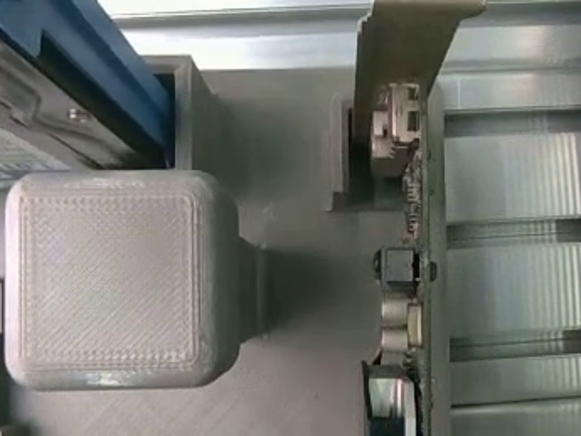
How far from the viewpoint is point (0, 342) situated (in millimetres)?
223

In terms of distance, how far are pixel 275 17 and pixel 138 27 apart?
48 millimetres

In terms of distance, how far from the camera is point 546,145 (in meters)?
0.232

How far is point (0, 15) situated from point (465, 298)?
0.169 m

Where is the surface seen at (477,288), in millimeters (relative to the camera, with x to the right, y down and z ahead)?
(66, 25, 228)

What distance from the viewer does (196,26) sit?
0.246 meters

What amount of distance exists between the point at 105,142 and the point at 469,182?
0.125m

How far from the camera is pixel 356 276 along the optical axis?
22.6cm

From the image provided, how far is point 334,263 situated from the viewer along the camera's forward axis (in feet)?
0.744

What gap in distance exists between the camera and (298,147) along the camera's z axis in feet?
0.763

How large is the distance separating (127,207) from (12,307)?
2.0cm

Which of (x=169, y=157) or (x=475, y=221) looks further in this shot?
(x=475, y=221)

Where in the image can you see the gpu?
(396,366)

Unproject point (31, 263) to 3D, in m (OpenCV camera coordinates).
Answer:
(-0.034, 0.006, 0.090)

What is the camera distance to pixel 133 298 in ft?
0.288

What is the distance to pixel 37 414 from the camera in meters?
0.225

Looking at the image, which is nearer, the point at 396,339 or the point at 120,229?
the point at 120,229

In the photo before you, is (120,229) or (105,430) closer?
(120,229)
